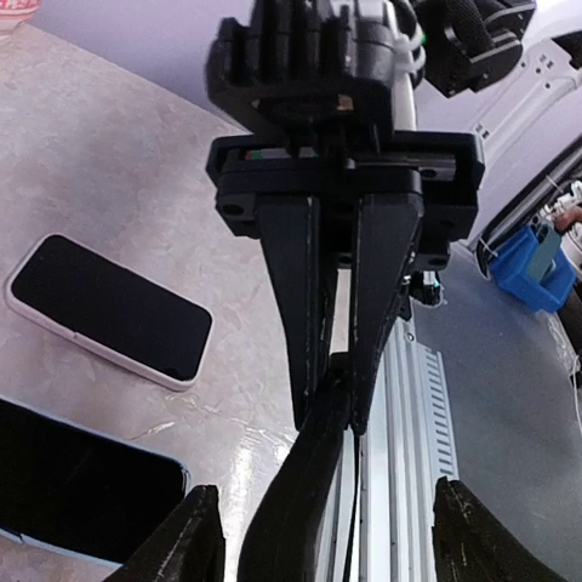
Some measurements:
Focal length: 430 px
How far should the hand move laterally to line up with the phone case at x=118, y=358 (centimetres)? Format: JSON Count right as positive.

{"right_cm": -13.6}

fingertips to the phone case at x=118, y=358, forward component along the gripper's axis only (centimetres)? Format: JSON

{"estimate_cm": 15.2}

